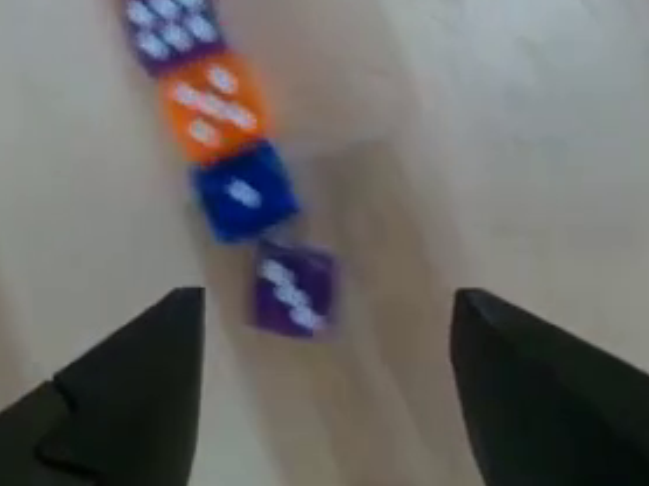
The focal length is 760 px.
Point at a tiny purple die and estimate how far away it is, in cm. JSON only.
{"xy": [295, 267], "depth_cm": 11.8}
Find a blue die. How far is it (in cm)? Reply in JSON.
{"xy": [243, 188], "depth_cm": 11.6}
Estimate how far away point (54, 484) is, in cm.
5.4
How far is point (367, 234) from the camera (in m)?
0.127
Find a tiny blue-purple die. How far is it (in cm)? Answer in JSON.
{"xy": [171, 19], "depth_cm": 11.5}
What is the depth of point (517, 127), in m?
0.125
